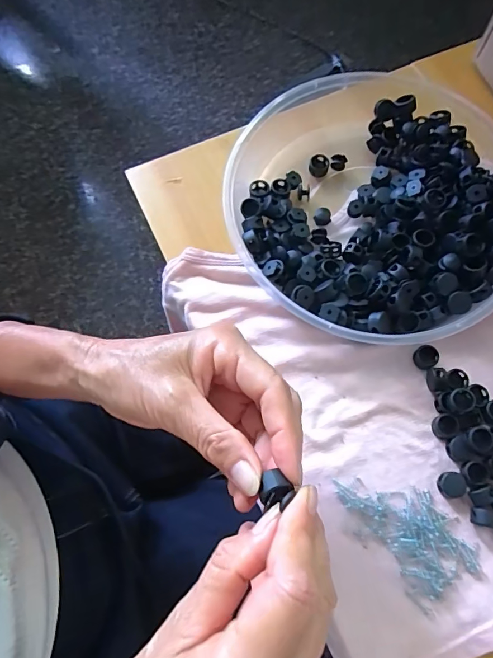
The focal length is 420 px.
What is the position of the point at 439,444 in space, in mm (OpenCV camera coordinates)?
(138, 83, 284)

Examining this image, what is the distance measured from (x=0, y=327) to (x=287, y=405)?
0.195 m

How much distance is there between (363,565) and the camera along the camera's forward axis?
26.3 centimetres

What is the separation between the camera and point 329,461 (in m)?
0.285

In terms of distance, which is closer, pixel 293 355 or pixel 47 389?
pixel 47 389

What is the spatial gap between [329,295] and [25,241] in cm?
87.3

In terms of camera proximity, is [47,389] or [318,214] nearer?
[47,389]

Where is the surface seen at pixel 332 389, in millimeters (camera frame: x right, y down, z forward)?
(65, 46, 304)

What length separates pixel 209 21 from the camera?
3.805ft

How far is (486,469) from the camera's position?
270mm

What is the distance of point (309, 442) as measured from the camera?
0.290 m

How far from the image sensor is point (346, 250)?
325 millimetres

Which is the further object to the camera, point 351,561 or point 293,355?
point 293,355

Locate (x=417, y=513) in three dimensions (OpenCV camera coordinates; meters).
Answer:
(0.115, 0.125, 0.267)

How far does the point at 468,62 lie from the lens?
1.327 feet

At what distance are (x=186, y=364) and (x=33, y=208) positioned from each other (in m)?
0.951

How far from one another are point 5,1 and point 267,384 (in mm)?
1476

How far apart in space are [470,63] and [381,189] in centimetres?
18.7

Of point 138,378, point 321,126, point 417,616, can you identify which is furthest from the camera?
point 321,126

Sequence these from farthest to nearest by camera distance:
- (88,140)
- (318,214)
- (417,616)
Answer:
(88,140) → (318,214) → (417,616)

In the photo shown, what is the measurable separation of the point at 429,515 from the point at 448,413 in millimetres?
70

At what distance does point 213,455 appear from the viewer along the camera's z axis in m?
0.199

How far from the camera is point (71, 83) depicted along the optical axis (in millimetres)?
1111
